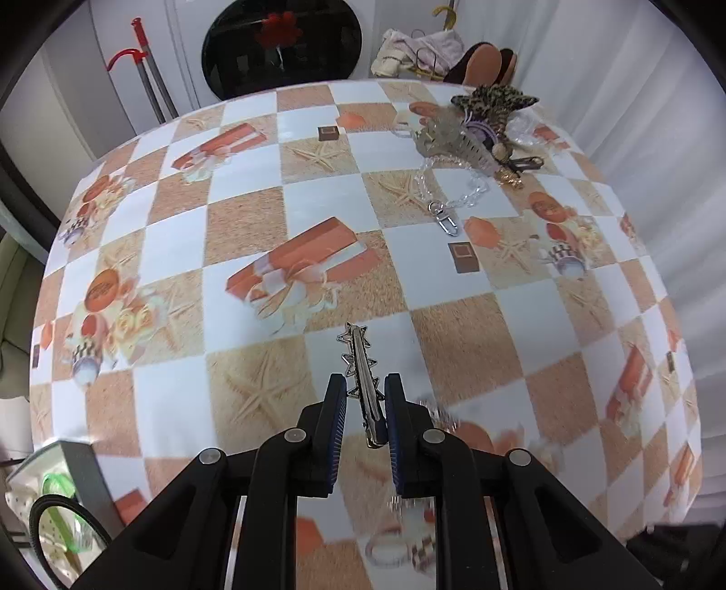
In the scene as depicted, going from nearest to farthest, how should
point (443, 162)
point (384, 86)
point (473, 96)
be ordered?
1. point (443, 162)
2. point (473, 96)
3. point (384, 86)

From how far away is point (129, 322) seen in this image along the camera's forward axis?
0.508 feet

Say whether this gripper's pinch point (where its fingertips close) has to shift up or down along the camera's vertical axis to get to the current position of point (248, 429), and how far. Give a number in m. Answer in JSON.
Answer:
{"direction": "down", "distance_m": 0.034}

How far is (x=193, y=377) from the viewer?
0.148m

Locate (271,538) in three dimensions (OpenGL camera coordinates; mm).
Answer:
(-20, -48, -42)

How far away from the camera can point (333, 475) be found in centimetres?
7.4

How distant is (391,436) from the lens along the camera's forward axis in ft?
0.283

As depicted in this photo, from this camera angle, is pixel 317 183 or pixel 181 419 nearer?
pixel 181 419

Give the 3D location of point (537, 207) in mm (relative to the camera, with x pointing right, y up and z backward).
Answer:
(167, 101, -224)

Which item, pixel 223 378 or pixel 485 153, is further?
pixel 485 153

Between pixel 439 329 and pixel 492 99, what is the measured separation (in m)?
0.303

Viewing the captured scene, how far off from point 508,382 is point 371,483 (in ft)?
0.345

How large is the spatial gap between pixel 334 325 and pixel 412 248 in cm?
7.8

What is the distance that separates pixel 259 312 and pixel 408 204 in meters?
0.136

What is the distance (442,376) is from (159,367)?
185 millimetres

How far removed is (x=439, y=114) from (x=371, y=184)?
14.7 cm

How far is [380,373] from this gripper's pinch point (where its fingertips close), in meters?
0.029

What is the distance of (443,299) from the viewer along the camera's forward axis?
179 mm

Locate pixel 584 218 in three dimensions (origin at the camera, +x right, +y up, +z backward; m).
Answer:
(0.244, 0.103, -0.231)

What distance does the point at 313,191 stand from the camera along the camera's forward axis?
0.205 meters

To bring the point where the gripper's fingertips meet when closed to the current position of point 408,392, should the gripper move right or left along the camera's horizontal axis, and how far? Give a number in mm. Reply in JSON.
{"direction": "right", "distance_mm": 25}

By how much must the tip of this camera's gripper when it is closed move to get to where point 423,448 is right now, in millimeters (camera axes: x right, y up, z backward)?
(17, -6, 56)

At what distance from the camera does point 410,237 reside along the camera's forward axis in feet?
0.640

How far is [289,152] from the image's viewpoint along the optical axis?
0.220 meters

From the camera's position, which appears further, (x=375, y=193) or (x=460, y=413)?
(x=375, y=193)

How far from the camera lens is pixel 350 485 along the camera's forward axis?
13.4 cm

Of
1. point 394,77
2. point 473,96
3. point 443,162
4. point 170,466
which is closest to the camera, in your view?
point 170,466
